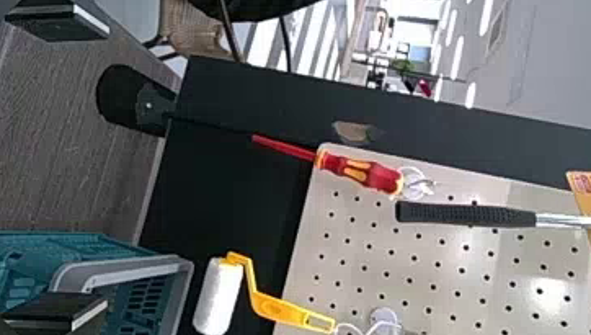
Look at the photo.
[INFO] nearer the camera, the spot at (404, 142) or the spot at (573, 26): The spot at (404, 142)
[INFO] the spot at (315, 334) distance from lens: 44.5 cm
[INFO] deeper of the spot at (129, 201) and the spot at (523, 53): The spot at (523, 53)
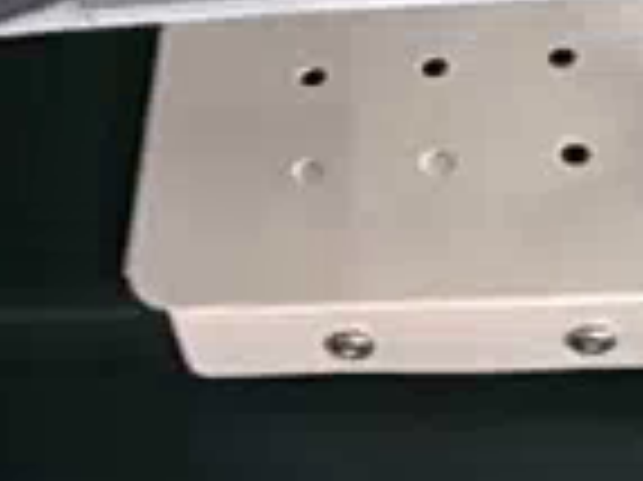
[INFO] nearer the camera, the spot at (47, 6) or the spot at (164, 334): The spot at (47, 6)
[INFO] the spot at (424, 294) distance from lens: 20.4 cm
[INFO] deeper of the spot at (456, 231) and the spot at (195, 60): The spot at (195, 60)
